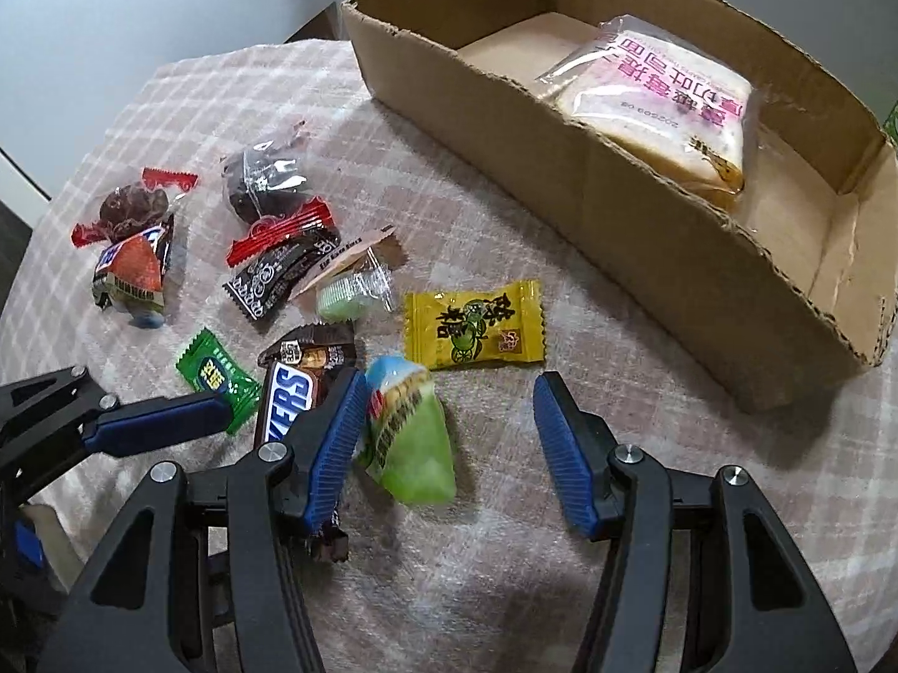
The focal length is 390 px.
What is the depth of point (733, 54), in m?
0.144
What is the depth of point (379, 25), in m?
0.126
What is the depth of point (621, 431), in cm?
11.1
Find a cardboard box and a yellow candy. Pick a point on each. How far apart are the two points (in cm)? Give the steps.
Cardboard box: at (498, 27), depth ≈ 21.5 cm
Yellow candy: at (449, 326), depth ≈ 12.9 cm
Gap across the image ≈ 18.7 cm
Depth gap = 21.5 - 12.9 = 8.6 cm
Distance = √(gap across the image² + depth gap²) = √(18.7² + 8.6²) = 20.6 cm
